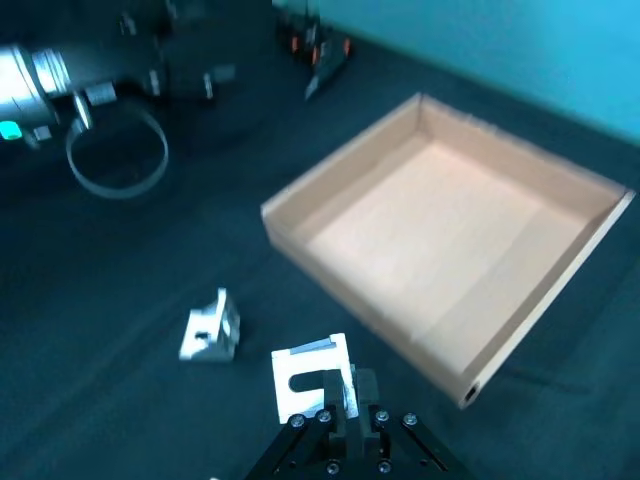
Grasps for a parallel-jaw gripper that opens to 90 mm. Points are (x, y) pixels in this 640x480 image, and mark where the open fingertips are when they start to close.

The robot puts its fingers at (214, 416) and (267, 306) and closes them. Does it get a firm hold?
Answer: No

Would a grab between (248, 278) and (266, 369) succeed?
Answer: No

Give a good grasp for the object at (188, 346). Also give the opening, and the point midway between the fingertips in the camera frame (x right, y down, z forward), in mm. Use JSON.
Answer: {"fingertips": [[203, 382], [236, 291]], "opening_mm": 70, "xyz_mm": [-70, 67, 283]}

